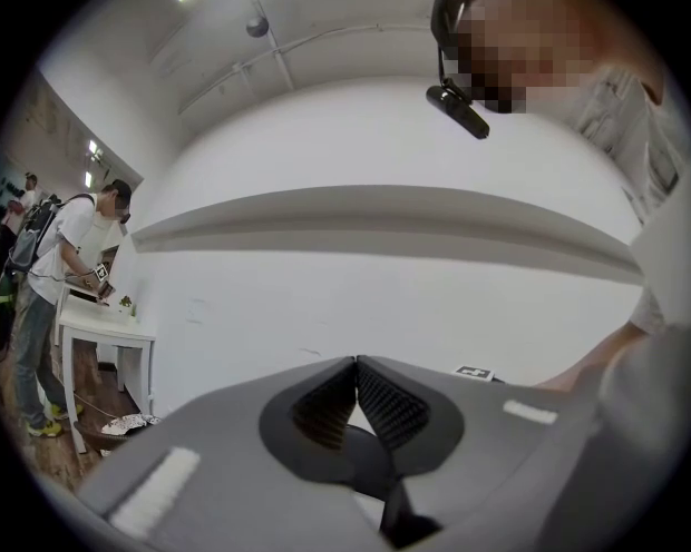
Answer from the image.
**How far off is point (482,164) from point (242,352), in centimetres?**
Somewhere around 109.6 centimetres.

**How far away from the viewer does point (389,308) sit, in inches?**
Roughly 19.6 inches from the viewpoint.

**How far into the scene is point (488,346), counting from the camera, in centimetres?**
Close to 39.9 centimetres.

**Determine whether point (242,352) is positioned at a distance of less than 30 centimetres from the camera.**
no

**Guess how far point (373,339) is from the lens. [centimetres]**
Maybe 47.7 centimetres.

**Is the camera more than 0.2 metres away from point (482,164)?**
yes

